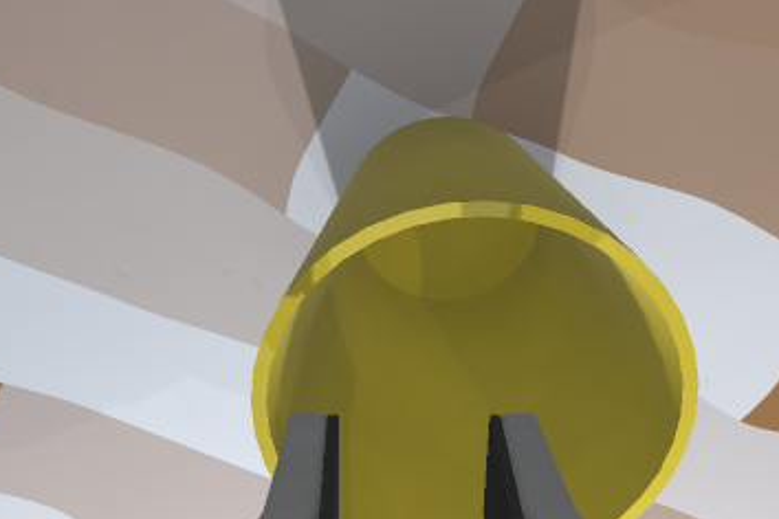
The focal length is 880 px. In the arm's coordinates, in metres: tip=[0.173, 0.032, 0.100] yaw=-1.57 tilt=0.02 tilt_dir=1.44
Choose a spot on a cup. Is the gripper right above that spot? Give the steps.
Cup: pixel (472, 348)
Where the gripper would land: (405, 217)
Gap right in the image: about 0.020 m
Gap up in the image: about -0.030 m
Image right, in the arm's axes = (cos(yaw), sin(yaw)) = (cos(-1.57), sin(-1.57)) = (0.001, -1.000)
Image up, in the arm's axes = (-sin(yaw), cos(yaw)) = (1.000, 0.001)
Move = gap right * image right + gap up * image up = 0.020 * (0.001, -1.000) + (-0.030) * (1.000, 0.001) = (-0.030, -0.020) m
Goal = tip + move = (0.173, 0.032) + (-0.030, -0.020) = (0.143, 0.012) m
Distance to move = sqrt((-0.030)^2 + (-0.020)^2) = 0.036 m
Lined up (within 0.02 m)? 0.036 >= 0.02, so no
